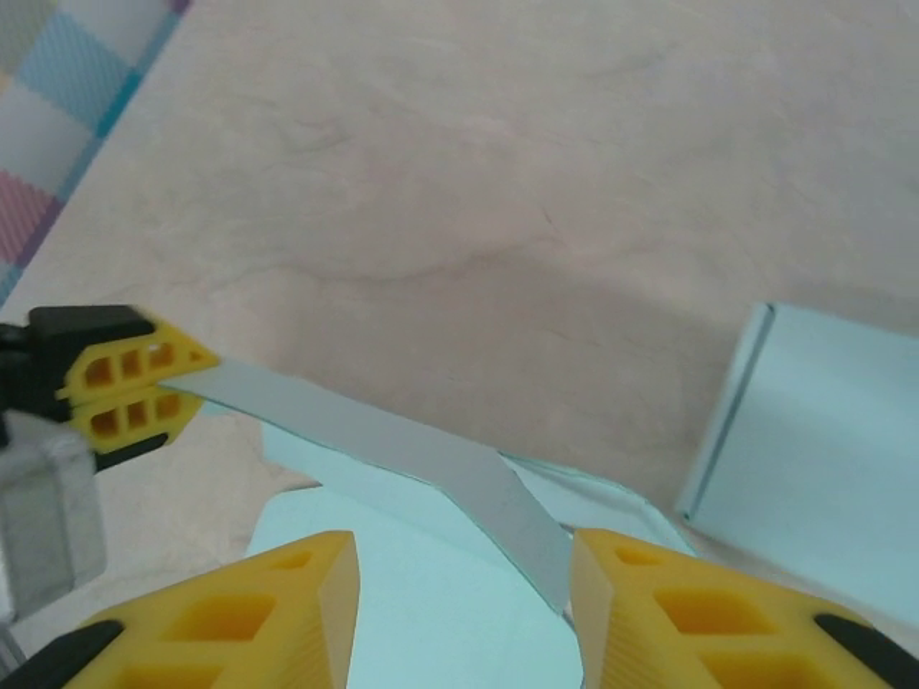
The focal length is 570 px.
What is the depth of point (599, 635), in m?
0.07
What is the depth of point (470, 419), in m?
0.33
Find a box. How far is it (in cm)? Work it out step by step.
Location: (804, 416)
Edges: (794, 573), (887, 332)
Size in the image = sqrt((887 - 794)^2 + (573 - 332)^2) = 258 px
Actual size: about 10.3 cm
Depth = focal length * actual size / size in the image = 570 * 10.3 / 258 = 22.8 cm
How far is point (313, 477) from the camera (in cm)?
36.1
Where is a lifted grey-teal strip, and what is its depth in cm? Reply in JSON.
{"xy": [389, 447], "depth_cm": 18.4}
